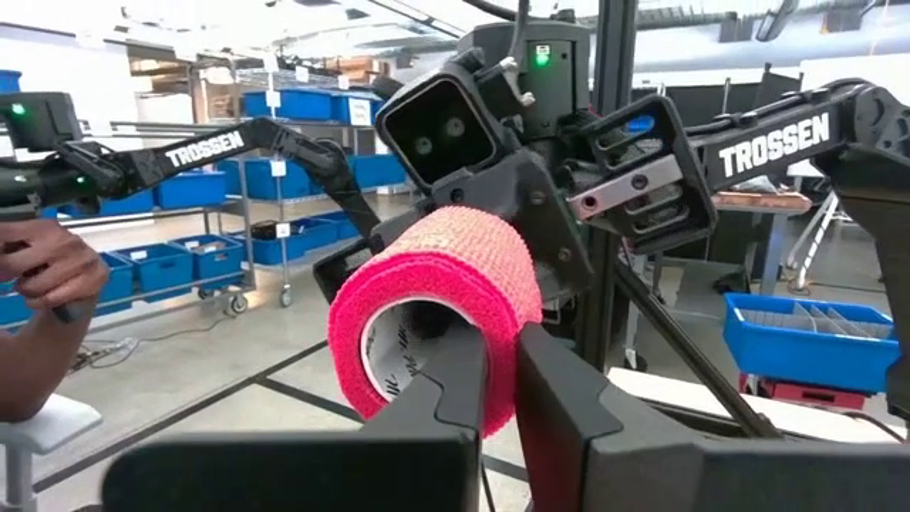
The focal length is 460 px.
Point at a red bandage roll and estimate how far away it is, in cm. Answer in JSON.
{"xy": [452, 272], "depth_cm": 9.1}
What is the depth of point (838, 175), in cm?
37.1
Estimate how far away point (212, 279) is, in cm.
312.3
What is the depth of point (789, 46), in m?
4.027
